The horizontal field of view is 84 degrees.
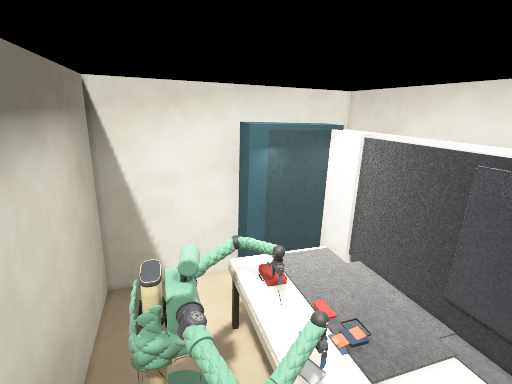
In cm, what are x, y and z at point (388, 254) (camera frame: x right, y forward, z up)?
(111.1, 239.7, -52.4)

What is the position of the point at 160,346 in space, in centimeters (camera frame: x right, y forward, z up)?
(-51.9, 155.3, -83.9)

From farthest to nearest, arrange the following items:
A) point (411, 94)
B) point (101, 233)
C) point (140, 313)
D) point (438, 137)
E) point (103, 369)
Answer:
1. point (101, 233)
2. point (411, 94)
3. point (438, 137)
4. point (103, 369)
5. point (140, 313)

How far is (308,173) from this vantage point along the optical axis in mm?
3051

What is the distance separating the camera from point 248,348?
264.5cm

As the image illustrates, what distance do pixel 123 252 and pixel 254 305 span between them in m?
1.989

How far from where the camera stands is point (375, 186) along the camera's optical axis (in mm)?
2496

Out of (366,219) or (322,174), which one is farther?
(322,174)

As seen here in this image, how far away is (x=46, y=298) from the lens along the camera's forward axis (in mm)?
1654

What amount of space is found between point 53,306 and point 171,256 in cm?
182.1

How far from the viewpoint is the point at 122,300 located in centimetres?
323.7

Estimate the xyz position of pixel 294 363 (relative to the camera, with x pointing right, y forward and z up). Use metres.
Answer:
(0.160, 1.190, -0.714)

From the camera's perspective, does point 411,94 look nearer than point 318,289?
No

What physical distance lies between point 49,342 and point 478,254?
8.438 ft

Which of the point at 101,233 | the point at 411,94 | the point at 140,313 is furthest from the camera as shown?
the point at 101,233

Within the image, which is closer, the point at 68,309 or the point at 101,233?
the point at 68,309

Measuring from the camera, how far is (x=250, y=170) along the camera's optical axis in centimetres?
283.7

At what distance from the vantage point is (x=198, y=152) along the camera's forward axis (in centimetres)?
331.8

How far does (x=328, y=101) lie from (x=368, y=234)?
188.1cm

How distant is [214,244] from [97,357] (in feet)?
5.449

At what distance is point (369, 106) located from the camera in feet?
11.278

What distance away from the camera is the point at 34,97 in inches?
65.24

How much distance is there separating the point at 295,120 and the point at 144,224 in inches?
87.57
